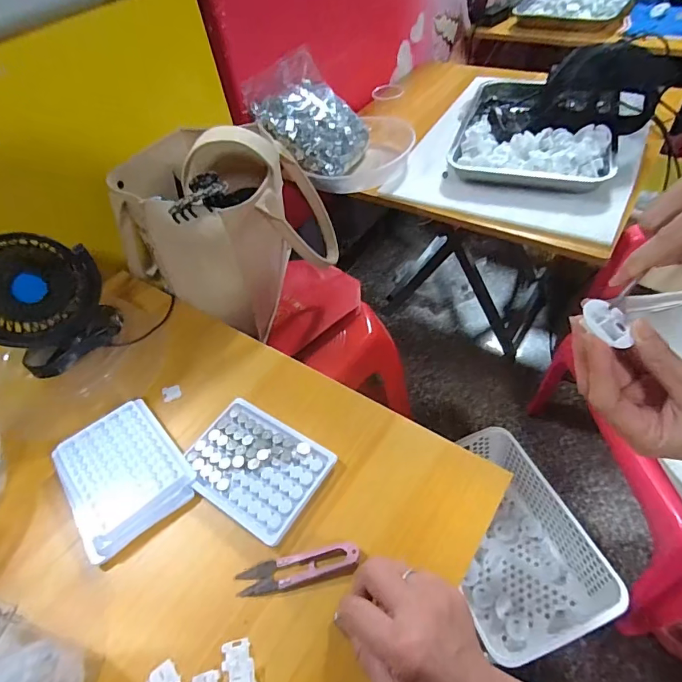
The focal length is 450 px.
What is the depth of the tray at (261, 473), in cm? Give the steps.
Edges: (203, 433), (306, 505)
Actual span ≈ 12.0 cm
Apparent span = √((306 - 203)² + (505 - 433)²) = 126 px
Depth = focal length × actual span / apparent span = 450 × 12.0 / 126 = 42.9 cm
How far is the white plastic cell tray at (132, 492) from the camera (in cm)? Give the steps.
Edges: (74, 523), (183, 454)
Actual span ≈ 12.5 cm
Apparent span = √((183 - 74)² + (523 - 454)²) = 129 px
Depth = focal length × actual span / apparent span = 450 × 12.5 / 129 = 43.6 cm
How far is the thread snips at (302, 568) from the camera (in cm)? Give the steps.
Edges: (236, 579), (359, 549)
Actual span ≈ 10.5 cm
Apparent span = √((359 - 236)² + (579 - 549)²) = 127 px
Depth = focal length × actual span / apparent span = 450 × 10.5 / 127 = 37.2 cm
